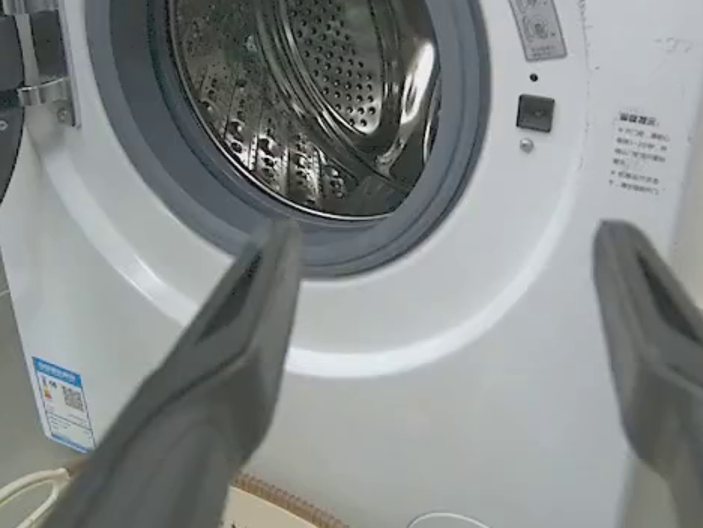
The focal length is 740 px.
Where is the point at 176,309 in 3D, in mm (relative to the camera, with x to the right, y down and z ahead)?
(-152, 37, 667)

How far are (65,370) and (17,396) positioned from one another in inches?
9.40

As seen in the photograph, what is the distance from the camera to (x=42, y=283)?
74.3 centimetres

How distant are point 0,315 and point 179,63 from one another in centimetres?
64.8

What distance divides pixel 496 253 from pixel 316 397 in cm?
21.2

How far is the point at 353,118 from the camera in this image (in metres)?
0.94

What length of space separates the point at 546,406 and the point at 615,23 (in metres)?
0.27

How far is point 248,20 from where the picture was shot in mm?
789

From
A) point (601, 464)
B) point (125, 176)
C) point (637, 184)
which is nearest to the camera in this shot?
point (637, 184)

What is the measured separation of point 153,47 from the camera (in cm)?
64.2

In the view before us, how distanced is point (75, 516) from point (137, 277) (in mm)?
629

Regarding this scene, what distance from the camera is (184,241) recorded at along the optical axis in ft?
2.13

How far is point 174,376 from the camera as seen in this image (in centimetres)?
8.6

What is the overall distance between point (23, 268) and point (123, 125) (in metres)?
0.21

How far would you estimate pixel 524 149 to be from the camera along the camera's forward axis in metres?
0.46

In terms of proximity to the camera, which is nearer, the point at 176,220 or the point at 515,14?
the point at 515,14

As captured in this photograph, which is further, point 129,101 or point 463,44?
point 129,101

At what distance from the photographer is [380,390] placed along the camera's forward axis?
0.59m

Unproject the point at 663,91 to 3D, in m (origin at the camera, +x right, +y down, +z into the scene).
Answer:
(0.170, -0.094, 0.382)

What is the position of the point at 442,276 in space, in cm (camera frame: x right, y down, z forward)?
(6.5, 0.8, 53.1)

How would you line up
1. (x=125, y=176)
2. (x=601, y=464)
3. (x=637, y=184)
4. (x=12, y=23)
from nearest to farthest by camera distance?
(x=637, y=184) → (x=601, y=464) → (x=12, y=23) → (x=125, y=176)

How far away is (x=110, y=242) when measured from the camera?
26.76 inches
